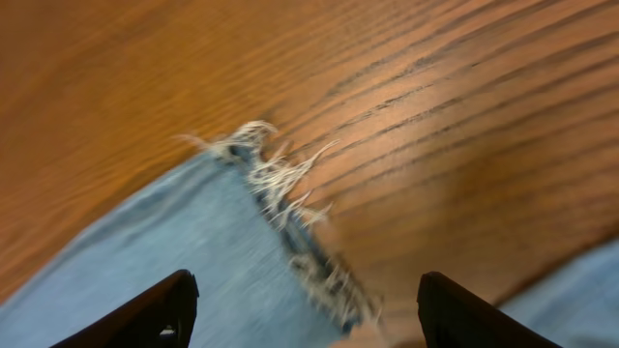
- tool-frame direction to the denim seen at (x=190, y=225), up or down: down
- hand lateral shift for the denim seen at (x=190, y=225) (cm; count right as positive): -8
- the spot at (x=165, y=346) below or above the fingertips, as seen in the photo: below
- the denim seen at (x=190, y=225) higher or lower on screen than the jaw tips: higher
